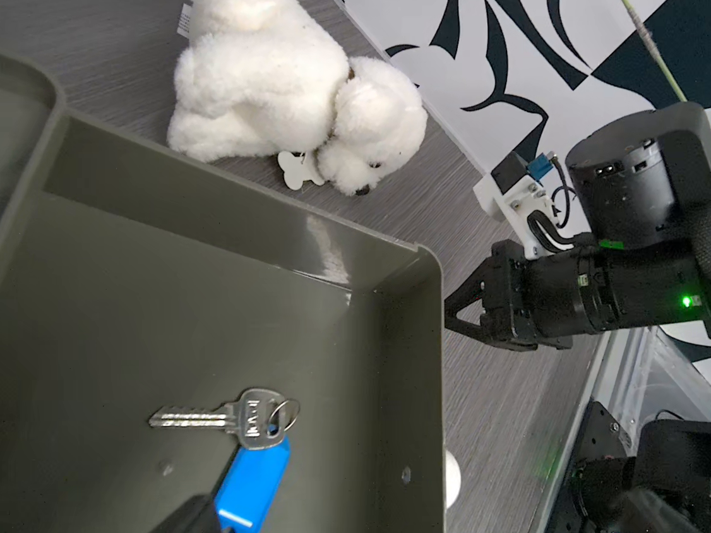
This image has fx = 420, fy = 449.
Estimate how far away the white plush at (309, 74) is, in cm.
35.5
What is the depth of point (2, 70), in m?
0.127
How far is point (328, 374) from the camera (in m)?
0.220
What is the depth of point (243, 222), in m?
0.191
